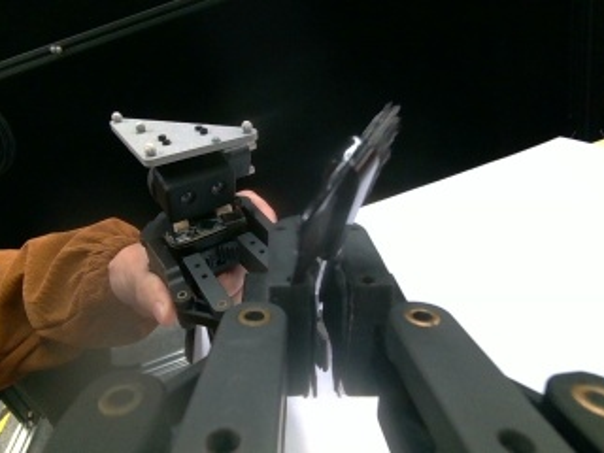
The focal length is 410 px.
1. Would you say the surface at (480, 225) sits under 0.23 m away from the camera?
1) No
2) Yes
1
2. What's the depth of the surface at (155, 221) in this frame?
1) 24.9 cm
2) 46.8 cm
1
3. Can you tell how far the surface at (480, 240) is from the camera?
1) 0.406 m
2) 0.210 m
1
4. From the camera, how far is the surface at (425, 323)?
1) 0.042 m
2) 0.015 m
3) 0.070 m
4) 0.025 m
3
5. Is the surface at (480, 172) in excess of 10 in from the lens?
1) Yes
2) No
1
